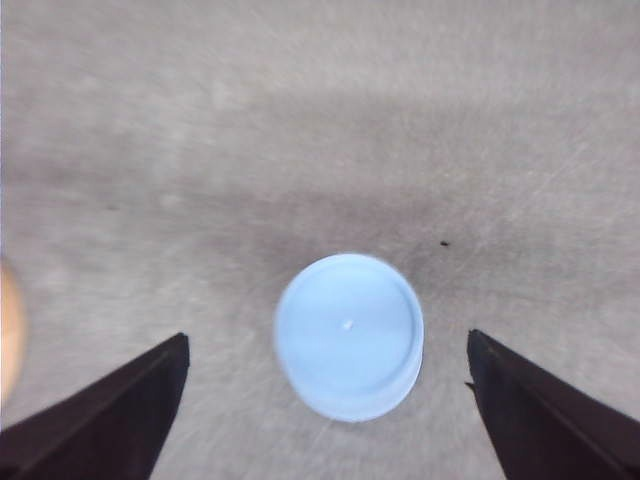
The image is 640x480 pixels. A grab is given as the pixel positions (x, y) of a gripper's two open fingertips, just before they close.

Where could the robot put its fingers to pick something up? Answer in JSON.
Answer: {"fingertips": [[259, 353], [439, 324]]}

